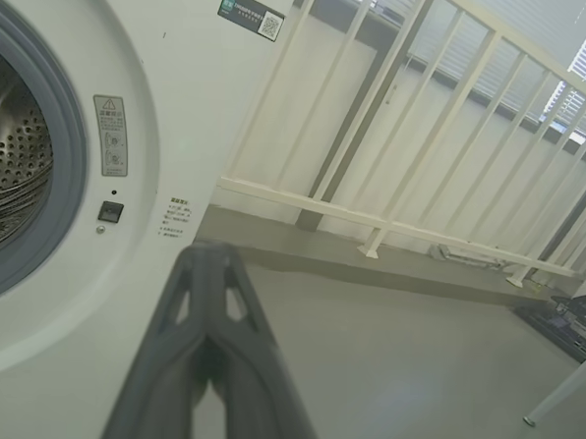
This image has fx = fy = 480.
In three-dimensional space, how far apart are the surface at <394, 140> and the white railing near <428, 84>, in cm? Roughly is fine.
22

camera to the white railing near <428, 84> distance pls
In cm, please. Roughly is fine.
171

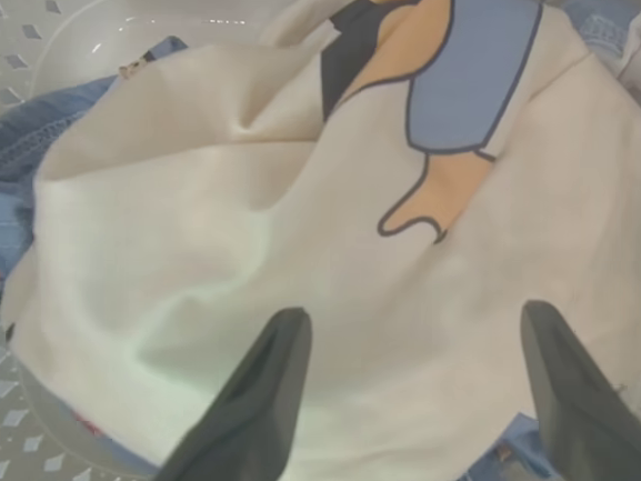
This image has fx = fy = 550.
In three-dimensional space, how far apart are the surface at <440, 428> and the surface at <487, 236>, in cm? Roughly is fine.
4

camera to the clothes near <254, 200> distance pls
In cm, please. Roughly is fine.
11

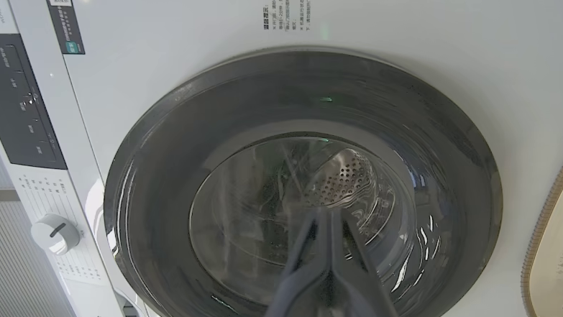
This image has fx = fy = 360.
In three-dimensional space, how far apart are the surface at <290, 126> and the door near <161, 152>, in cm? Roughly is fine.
13

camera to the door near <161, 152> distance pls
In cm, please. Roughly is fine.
37

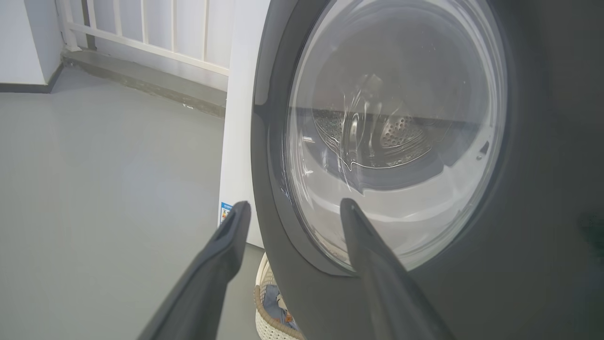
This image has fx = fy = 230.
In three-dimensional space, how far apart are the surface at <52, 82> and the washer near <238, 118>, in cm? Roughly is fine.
122

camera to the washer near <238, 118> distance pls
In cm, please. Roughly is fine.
45

